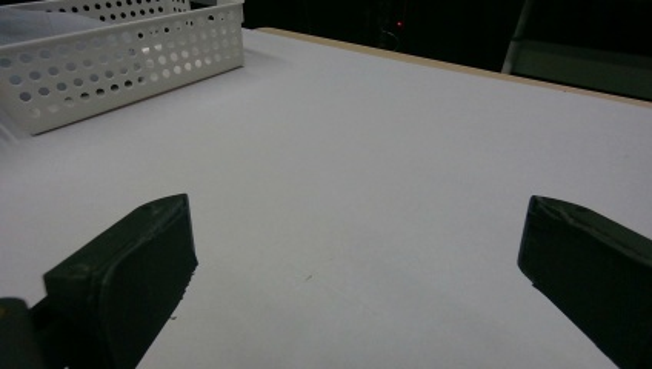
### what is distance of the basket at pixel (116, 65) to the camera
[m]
Around 0.357 metres.

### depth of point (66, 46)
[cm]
Looks like 31.9 centimetres.

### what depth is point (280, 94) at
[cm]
Roughly 40.9 centimetres.

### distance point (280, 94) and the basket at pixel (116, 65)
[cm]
17.9 centimetres

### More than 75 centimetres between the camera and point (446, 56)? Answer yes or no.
yes

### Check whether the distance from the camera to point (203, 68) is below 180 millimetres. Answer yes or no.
no

